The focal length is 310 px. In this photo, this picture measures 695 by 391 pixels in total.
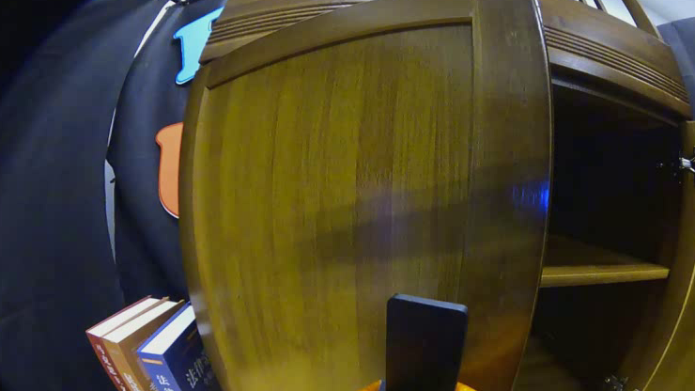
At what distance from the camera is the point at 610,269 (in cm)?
21.6

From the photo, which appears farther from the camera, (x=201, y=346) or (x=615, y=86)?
(x=201, y=346)

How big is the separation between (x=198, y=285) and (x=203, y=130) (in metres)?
0.154

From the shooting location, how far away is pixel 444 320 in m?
0.093

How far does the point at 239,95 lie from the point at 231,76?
0.024m

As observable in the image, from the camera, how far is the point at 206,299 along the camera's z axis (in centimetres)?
24.7

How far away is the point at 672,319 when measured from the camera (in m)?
0.162

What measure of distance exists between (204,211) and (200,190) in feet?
0.069

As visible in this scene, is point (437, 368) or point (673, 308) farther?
point (673, 308)

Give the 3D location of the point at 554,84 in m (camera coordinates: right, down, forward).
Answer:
(0.184, -0.136, 0.222)

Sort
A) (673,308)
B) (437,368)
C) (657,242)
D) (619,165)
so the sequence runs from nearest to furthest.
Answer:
(437,368)
(673,308)
(657,242)
(619,165)

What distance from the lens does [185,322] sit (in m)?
0.337

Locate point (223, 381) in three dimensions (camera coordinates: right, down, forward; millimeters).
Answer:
(-155, 216, 256)

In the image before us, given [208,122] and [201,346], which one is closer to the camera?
[208,122]

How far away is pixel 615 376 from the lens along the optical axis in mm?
229

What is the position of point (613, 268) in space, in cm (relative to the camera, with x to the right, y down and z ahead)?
(28.2, 7.6, 21.8)

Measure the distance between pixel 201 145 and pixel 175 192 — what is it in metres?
0.632

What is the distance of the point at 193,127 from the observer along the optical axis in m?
0.235

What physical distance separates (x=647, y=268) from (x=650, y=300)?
0.071 m

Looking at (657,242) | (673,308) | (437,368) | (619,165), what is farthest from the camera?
(619,165)

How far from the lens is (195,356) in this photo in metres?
0.320

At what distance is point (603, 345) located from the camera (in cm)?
28.9

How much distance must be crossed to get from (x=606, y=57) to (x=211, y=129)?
0.391 meters
